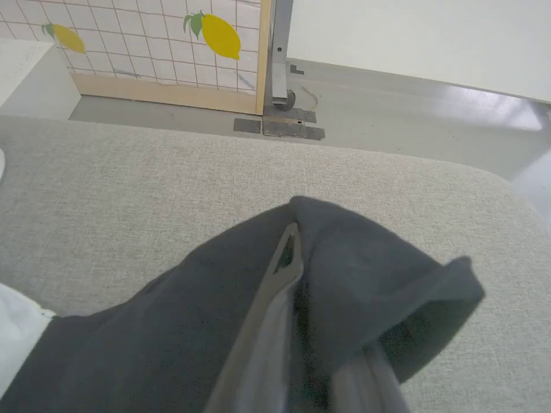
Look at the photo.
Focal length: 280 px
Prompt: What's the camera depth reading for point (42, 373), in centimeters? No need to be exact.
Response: 13 centimetres

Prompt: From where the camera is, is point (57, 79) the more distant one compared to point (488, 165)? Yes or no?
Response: No

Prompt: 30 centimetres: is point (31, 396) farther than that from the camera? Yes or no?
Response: No

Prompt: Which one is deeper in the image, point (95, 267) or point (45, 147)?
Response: Point (45, 147)

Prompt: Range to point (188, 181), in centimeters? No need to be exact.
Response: 22 centimetres

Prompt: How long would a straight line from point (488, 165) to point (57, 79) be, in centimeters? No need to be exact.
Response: 117 centimetres

